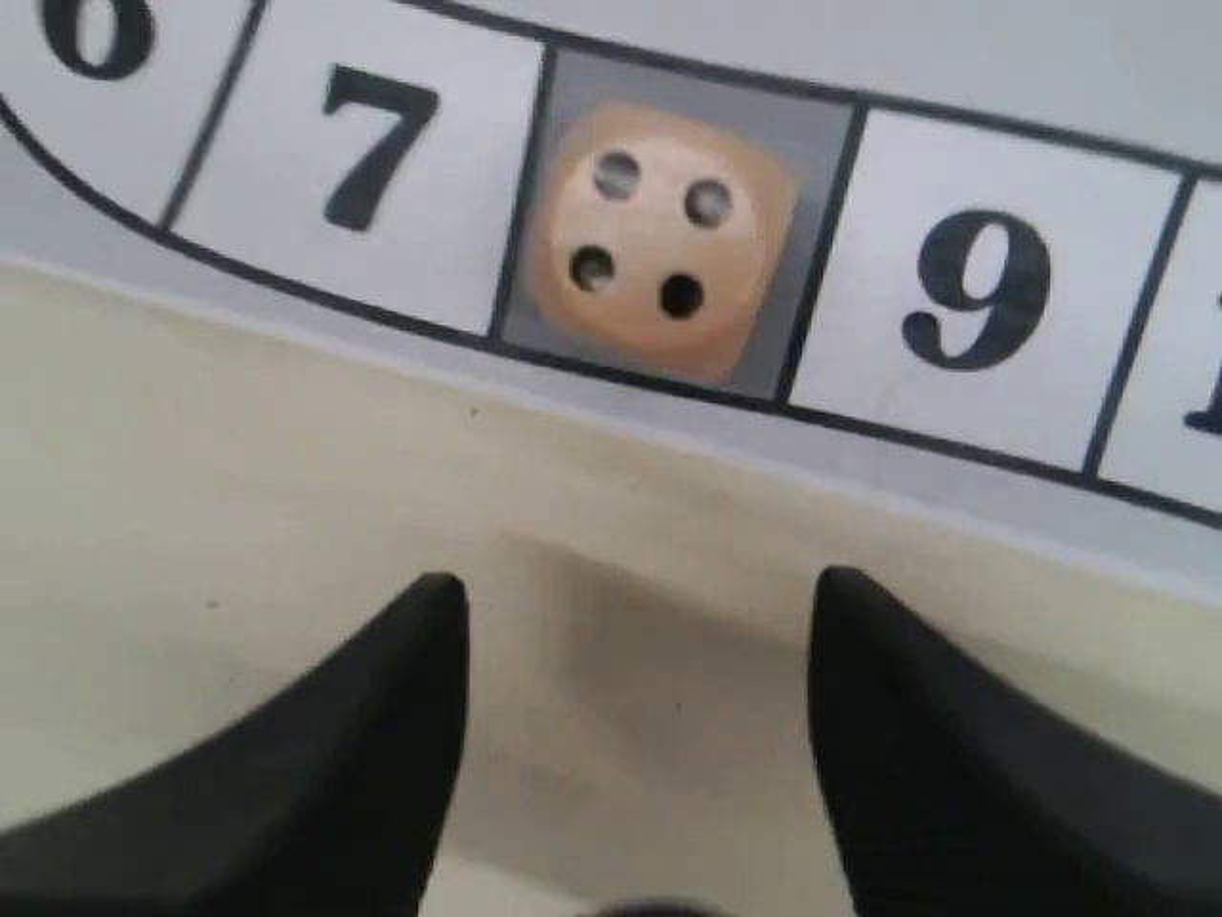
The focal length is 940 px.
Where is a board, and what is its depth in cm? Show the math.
Pixel: (986, 342)
Opposite edges: (582, 414), (682, 57)
Apparent size = √((682 - 582)² + (414 - 57)²) = 371 px
Real size ≈ 5.5 cm
Distance = focal length · real size / apparent size = 940 · 5.5 / 371 = 13.9 cm
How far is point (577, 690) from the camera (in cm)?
15.4
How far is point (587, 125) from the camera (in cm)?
11.8
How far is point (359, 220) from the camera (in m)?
0.146
